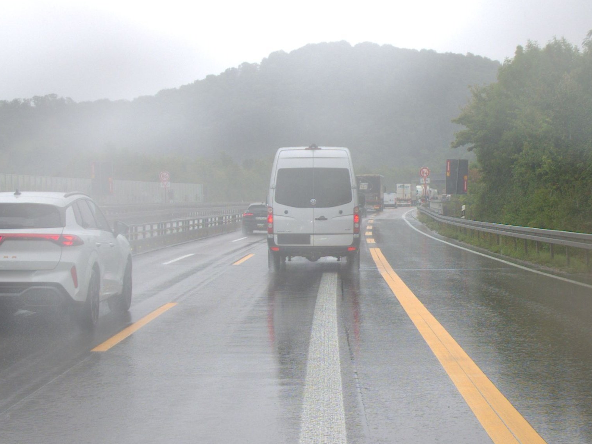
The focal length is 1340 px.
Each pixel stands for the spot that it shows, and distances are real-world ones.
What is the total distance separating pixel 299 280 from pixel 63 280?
13.6 m

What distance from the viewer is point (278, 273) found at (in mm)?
27290

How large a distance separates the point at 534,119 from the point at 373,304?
43.7 m

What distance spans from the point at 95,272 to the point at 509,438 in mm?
6894

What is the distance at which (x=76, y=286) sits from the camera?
1412cm

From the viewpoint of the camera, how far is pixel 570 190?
55.2 m

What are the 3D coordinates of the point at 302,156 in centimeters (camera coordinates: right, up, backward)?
(14, 132, -2745)

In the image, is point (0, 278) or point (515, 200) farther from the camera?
point (515, 200)

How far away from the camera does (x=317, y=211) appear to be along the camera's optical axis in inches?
1077

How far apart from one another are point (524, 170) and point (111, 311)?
55096 mm

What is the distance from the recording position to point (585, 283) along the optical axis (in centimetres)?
2402

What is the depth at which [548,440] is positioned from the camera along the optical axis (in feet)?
27.9

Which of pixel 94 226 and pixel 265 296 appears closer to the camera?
pixel 94 226

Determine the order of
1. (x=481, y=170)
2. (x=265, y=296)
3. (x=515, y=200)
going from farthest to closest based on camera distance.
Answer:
1. (x=481, y=170)
2. (x=515, y=200)
3. (x=265, y=296)

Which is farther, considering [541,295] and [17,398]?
[541,295]

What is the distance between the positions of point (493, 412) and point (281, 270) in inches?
709

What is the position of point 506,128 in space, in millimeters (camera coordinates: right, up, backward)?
(11728, 5188, -74579)

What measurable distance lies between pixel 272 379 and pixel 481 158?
165ft

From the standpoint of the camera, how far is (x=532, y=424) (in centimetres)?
894

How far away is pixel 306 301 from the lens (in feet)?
89.9

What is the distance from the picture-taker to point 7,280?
547 inches

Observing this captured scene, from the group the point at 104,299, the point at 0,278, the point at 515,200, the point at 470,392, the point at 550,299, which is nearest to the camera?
the point at 470,392

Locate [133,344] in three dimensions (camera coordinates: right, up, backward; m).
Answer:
(-1.71, -1.28, -14.09)
